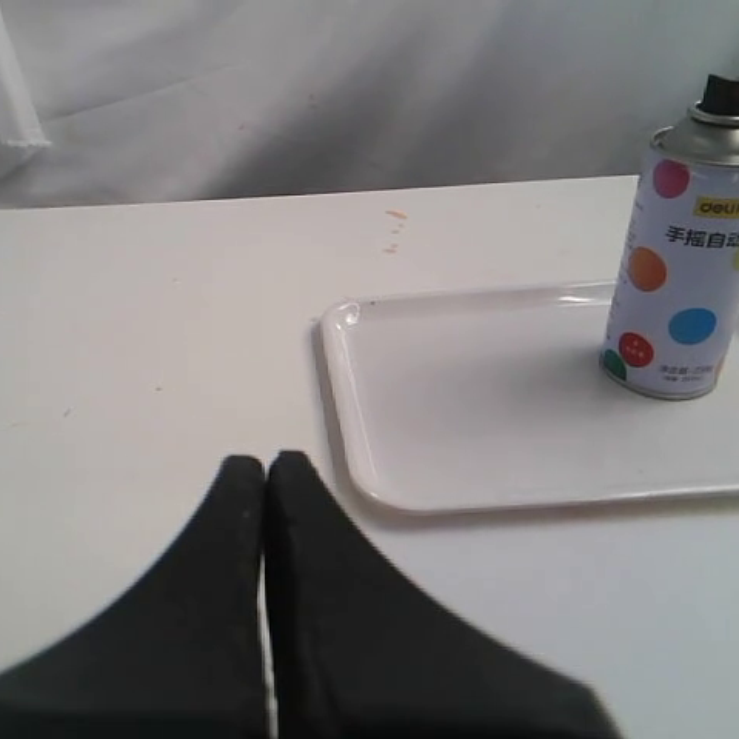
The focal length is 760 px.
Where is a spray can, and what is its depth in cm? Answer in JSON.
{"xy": [681, 262], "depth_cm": 38.1}
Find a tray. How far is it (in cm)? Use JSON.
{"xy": [462, 401], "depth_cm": 42.9}
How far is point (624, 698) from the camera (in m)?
0.28
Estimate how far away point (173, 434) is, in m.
0.42
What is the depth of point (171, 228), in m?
0.66
